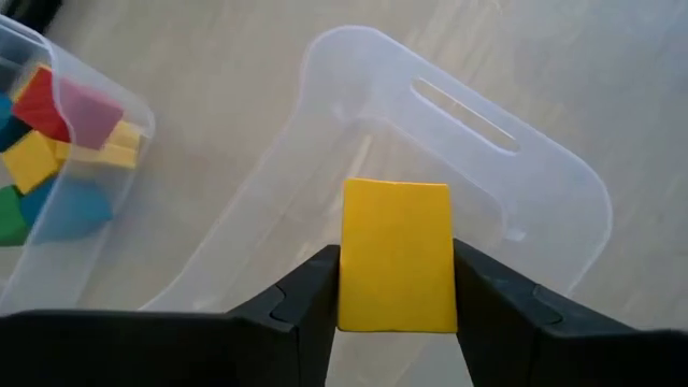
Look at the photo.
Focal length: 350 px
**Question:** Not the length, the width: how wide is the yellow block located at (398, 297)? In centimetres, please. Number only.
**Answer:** 2.9

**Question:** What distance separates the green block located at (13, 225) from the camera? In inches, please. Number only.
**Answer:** 8.0

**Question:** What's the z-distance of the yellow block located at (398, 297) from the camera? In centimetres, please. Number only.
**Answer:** 8.7

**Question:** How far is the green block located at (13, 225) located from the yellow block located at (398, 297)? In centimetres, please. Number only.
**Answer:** 24.1

